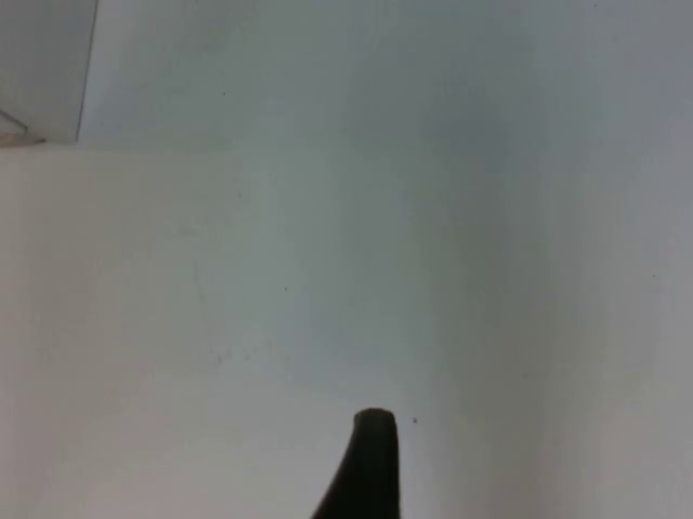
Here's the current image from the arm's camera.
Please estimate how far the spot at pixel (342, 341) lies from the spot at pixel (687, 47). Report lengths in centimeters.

approximately 25.6 cm

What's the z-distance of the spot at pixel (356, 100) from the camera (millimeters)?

approximately 391 mm

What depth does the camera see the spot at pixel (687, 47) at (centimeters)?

approximately 37.6 cm

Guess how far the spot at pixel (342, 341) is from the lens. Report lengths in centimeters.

approximately 36.9 cm

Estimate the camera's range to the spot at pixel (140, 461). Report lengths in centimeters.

approximately 37.0 cm

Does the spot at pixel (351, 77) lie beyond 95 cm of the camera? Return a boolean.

false

